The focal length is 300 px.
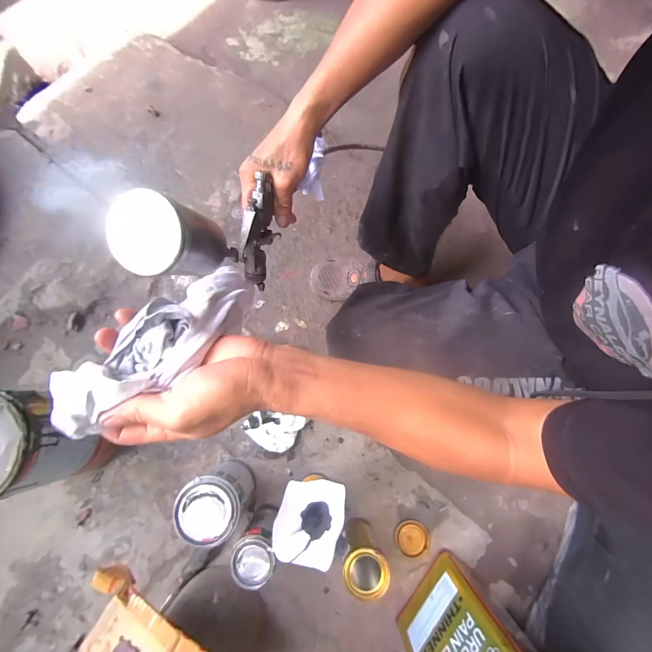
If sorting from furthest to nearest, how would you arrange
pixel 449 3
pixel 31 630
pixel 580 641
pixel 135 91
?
pixel 135 91, pixel 31 630, pixel 580 641, pixel 449 3

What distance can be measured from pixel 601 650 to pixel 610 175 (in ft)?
2.053

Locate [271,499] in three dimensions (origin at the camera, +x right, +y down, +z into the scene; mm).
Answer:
(-111, 357, 616)

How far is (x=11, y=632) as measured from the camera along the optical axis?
0.546 metres

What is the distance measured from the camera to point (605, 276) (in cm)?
20.4

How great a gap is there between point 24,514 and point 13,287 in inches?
18.94

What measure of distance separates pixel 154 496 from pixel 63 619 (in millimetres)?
248

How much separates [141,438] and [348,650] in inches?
23.73

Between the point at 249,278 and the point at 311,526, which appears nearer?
the point at 249,278

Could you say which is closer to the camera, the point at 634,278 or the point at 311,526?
the point at 634,278

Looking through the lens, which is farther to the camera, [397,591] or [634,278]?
[397,591]

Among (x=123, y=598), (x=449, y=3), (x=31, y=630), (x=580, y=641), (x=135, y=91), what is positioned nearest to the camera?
(x=449, y=3)

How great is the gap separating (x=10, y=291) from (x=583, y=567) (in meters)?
1.258

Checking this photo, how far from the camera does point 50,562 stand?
578mm

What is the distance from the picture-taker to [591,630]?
1.465ft

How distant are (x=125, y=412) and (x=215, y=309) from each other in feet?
0.336

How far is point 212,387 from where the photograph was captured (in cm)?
21.8

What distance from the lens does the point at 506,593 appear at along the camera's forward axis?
56.6cm

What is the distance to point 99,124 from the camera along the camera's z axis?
2.606ft

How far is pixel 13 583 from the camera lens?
1.852ft

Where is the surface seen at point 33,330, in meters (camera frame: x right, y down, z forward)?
(-0.663, 0.010, 0.681)

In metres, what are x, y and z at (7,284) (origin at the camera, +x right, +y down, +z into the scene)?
(-0.727, -0.095, 0.684)

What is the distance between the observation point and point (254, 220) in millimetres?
357
